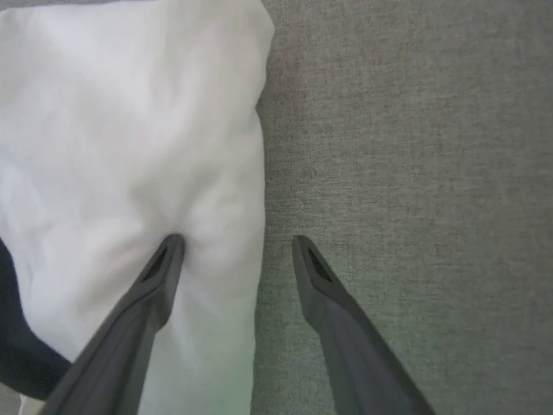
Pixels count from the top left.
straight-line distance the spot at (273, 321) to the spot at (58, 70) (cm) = 14.7
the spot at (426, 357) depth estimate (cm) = 12.6
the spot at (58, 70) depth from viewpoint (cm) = 10.8
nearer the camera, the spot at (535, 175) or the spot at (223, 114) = spot at (223, 114)
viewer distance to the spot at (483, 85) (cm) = 13.5
